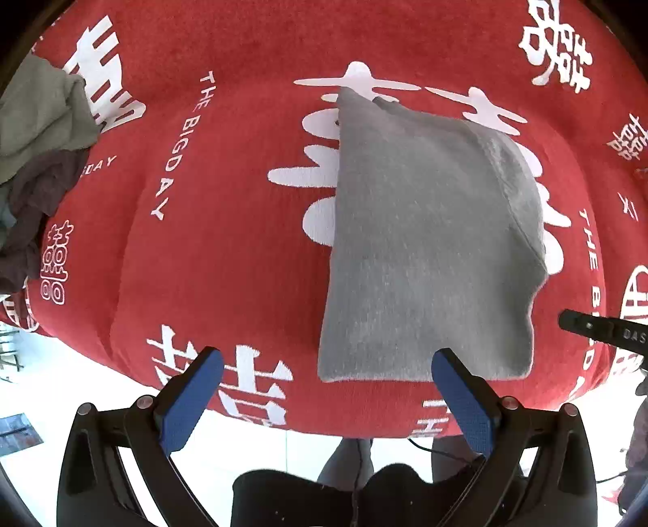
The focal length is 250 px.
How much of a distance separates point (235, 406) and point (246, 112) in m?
0.391

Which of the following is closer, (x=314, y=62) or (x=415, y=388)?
(x=415, y=388)

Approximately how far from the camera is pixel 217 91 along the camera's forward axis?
0.314 meters

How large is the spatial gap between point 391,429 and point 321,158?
312mm

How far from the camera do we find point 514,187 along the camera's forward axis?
0.168 m

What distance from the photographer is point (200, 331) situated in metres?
0.244

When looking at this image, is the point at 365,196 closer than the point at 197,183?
Yes

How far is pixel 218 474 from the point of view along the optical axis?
751mm

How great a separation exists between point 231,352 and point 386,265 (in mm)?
179

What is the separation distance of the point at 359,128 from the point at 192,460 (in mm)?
1278

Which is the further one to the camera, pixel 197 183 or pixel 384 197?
pixel 197 183

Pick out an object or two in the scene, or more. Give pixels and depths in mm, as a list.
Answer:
- folded grey garment [425, 251]: 170 mm
- red cloth [227, 211]: 256 mm

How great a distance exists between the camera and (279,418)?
0.817 ft

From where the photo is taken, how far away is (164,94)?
31.3cm

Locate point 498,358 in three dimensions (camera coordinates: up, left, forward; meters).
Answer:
(-0.070, -0.147, 0.168)

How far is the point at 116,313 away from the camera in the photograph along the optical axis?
274mm

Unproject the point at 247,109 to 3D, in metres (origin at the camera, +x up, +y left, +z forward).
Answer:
(0.242, 0.114, 0.290)

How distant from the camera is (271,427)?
269mm
